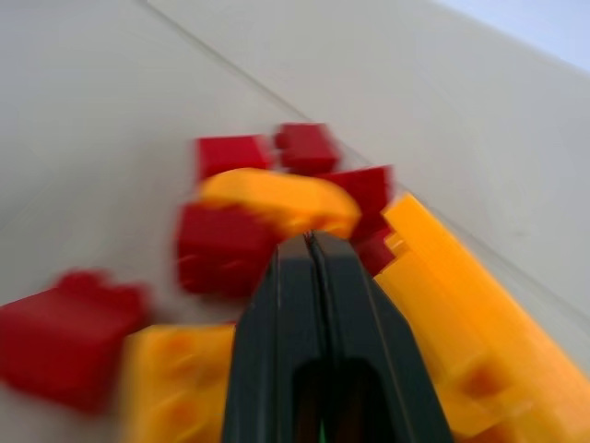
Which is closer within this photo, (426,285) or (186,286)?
(426,285)

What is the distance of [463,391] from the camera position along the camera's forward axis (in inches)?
3.30

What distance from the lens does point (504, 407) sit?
82 mm

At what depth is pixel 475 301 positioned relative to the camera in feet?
0.30

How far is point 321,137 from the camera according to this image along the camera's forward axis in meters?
0.21

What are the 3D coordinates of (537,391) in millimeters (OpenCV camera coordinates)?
(58, 40, 84)

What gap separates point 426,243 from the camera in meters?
0.10

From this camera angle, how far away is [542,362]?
86mm

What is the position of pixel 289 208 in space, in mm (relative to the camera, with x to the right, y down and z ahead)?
(0, -5, 138)

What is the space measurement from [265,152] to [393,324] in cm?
12.6

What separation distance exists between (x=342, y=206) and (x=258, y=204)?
0.04 meters

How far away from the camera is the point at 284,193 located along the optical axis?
0.14 m

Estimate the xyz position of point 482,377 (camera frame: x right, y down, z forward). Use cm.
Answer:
(4.4, 3.6, 8.3)

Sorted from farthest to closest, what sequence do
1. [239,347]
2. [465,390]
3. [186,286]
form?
[186,286] → [465,390] → [239,347]

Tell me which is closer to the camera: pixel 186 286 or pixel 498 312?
pixel 498 312

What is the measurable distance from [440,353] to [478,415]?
1.6 cm

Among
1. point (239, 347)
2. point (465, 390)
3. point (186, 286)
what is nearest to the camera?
point (239, 347)

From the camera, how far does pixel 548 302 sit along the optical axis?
0.641 ft

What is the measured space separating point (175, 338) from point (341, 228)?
7.9 cm

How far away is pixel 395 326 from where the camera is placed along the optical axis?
0.06 meters

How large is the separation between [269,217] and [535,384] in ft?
0.31

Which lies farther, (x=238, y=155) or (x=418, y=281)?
(x=238, y=155)
